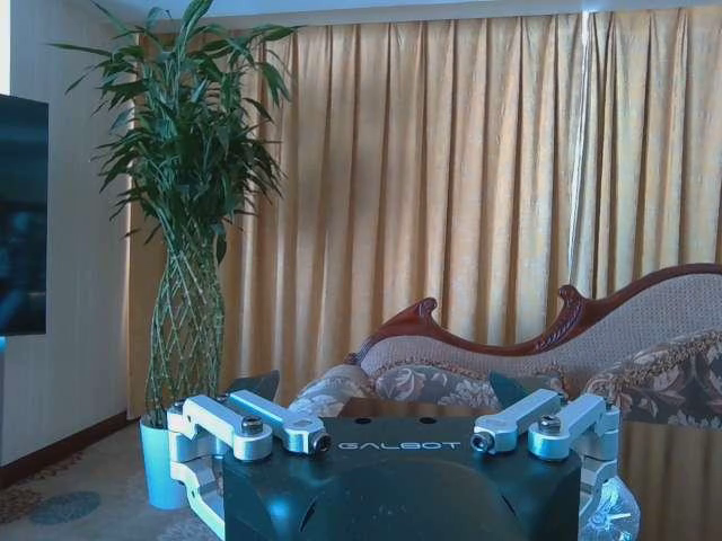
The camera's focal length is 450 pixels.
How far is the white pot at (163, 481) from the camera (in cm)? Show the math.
Real size ≈ 35.2 cm
Opposite edges: (155, 428), (168, 510)
Apparent size = √((168 - 155)² + (510 - 428)²) = 83 px
Distance = focal length · real size / apparent size = 450 · 35.2 / 83 = 190.8 cm
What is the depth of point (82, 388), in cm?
234.6
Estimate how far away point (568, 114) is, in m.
2.257
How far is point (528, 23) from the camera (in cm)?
228.1
